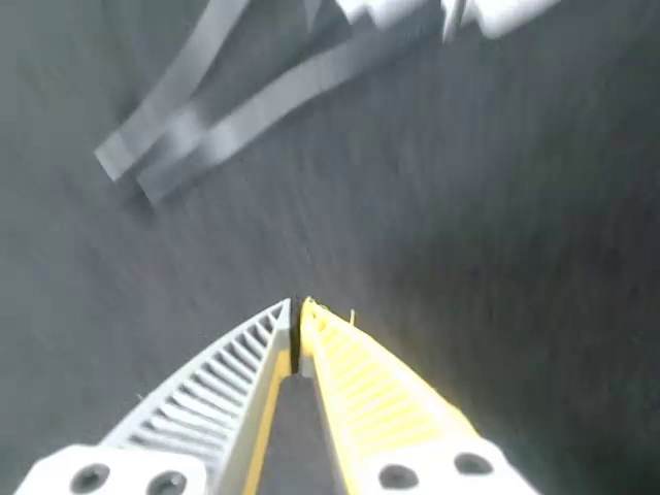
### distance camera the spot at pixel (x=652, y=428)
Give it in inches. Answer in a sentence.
The spot at pixel (x=652, y=428) has a depth from the camera of 5.3 in.

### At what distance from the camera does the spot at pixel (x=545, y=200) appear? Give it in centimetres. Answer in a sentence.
The distance between the lens and the spot at pixel (x=545, y=200) is 15.5 cm.

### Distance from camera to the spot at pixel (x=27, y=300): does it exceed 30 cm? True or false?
False

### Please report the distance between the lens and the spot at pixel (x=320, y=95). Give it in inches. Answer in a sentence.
Looking through the camera, the spot at pixel (x=320, y=95) is about 7.6 in away.

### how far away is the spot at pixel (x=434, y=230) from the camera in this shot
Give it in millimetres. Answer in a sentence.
Measured from the camera, the spot at pixel (x=434, y=230) is 167 mm away.

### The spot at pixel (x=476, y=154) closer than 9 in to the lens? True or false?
True

